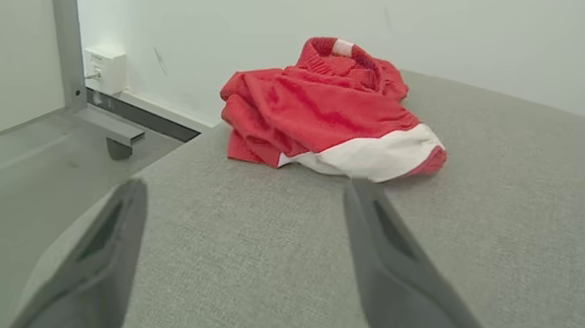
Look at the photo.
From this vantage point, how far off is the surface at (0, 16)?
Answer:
787 millimetres
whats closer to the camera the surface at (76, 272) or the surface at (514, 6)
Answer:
the surface at (76, 272)
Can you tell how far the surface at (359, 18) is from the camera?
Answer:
787 millimetres
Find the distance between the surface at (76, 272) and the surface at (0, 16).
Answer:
888 millimetres
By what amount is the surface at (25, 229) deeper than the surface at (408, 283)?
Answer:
692 millimetres
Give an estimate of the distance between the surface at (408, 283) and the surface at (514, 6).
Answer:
705 millimetres
